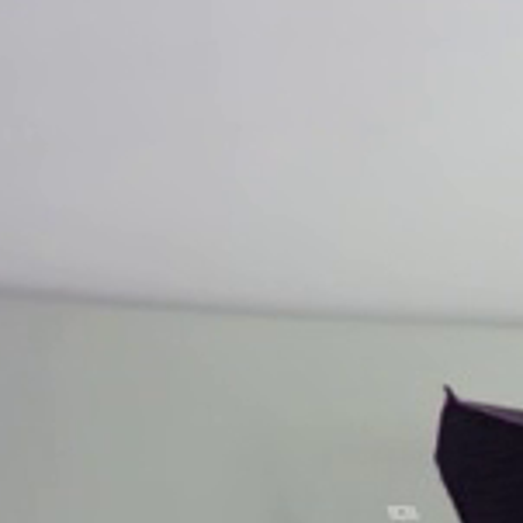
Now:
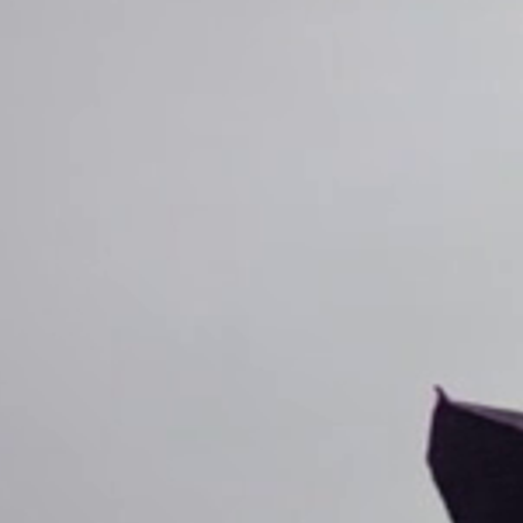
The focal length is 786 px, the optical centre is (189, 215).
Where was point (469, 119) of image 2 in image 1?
out of view
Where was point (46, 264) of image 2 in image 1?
out of view
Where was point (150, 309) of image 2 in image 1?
out of view
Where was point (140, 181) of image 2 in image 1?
out of view
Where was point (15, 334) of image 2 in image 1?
out of view
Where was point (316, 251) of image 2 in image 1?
out of view
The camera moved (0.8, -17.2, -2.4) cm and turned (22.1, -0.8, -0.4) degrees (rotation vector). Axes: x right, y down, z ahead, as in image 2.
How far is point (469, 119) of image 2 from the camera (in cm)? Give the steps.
Same point in image 1: out of view, so can't triangulate
Depth by eye ≈ 87.2 cm
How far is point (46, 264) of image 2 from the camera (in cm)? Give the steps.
Same point in image 1: out of view, so can't triangulate
Depth by eye ≈ 84.4 cm
